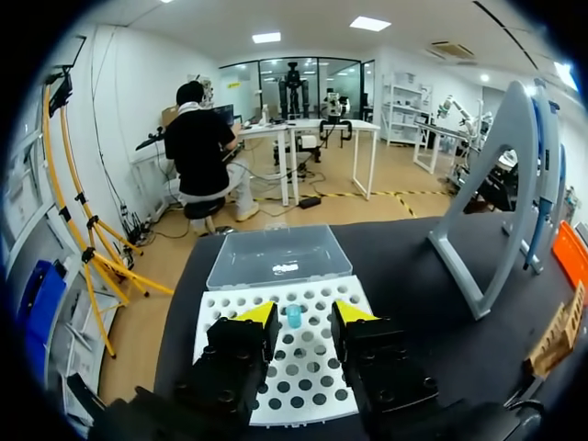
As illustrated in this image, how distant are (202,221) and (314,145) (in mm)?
2129

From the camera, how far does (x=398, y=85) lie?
299.9 cm

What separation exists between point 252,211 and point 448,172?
3.284 metres

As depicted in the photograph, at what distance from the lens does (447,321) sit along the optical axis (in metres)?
0.166

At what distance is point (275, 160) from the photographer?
9.452 feet

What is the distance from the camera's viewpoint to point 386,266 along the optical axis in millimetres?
242

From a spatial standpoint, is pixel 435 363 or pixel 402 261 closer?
pixel 435 363

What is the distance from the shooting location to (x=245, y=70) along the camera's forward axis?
12.431ft

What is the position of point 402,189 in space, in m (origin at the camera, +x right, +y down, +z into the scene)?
(1.179, -0.482, 2.078)

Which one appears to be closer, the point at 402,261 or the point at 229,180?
the point at 402,261

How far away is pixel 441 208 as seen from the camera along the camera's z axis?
176.4 cm

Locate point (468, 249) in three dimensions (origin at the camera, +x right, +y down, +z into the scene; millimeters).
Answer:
(290, 34, 253)

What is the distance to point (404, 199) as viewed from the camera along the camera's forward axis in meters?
1.890

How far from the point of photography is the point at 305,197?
1.955m

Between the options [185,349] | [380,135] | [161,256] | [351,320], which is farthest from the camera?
[380,135]

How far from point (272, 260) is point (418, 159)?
148.62 inches

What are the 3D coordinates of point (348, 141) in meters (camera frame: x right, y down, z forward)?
(0.963, -1.893, 3.810)

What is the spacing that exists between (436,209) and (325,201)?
1.224m

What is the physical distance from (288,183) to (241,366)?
2131 millimetres

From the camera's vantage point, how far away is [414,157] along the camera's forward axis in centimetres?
284.1

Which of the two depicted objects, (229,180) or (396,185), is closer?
(229,180)

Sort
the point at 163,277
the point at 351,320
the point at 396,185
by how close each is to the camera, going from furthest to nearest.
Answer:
the point at 396,185 → the point at 163,277 → the point at 351,320

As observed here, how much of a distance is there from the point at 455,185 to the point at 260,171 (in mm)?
2849
